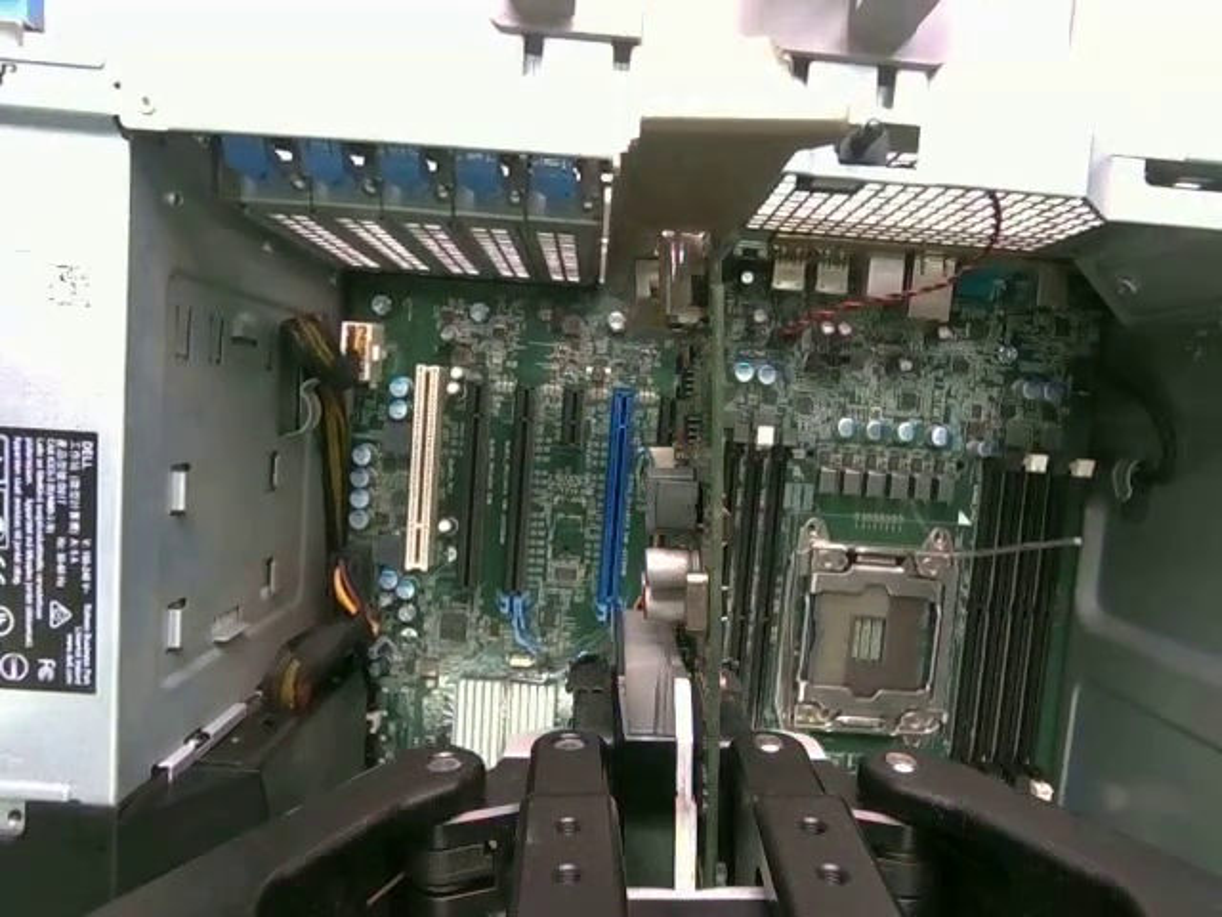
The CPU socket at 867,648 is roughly 7 centimeters across.
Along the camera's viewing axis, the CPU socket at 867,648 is 33 centimeters out.
